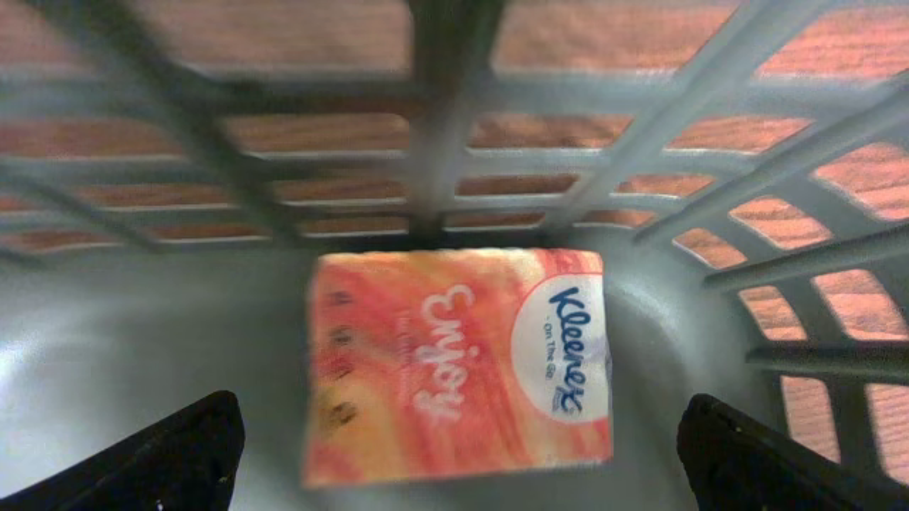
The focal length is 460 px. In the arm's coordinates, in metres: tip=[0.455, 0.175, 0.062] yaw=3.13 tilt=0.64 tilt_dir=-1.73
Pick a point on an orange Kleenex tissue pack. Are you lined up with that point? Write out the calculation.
Orange Kleenex tissue pack: pixel (458, 361)
Going straight down, the gripper lands at: (446, 409)
Offset right in the picture ≈ 0.002 m
Offset up in the picture ≈ 0.011 m
Picture right, in the arm's axes = (cos(yaw), sin(yaw)) = (cos(3.13), sin(3.13)) = (-1.000, 0.012)
Picture up, in the arm's axes = (-sin(yaw), cos(yaw)) = (-0.012, -1.000)
Move = offset right × picture right + offset up × picture up = 0.002 × (-1.000, 0.012) + 0.011 × (-0.012, -1.000) = (-0.002, -0.011) m
Goal = tip + move = (0.455, 0.175) + (-0.002, -0.011) = (0.453, 0.164) m
Distance to move = √((-0.002)² + (-0.011)²) = 0.011 m
Lined up (within 0.02 m)? 0.011 < 0.02, so yes
